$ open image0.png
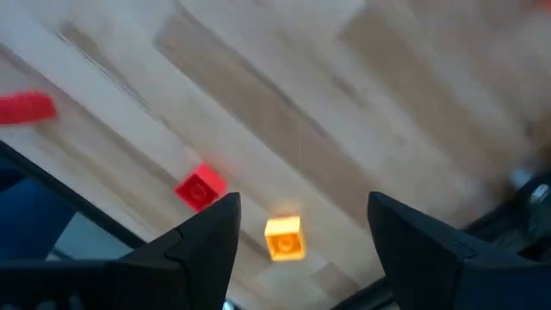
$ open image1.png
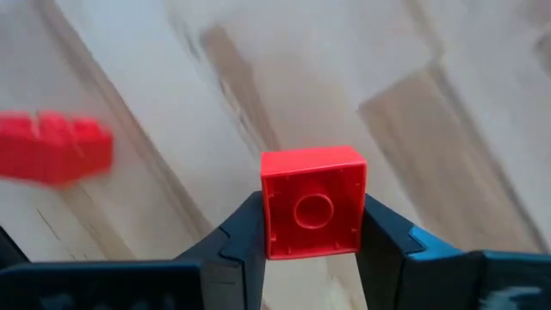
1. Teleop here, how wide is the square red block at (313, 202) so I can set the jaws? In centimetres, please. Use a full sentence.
Side to side, the width of the square red block at (313, 202) is about 3.1cm.
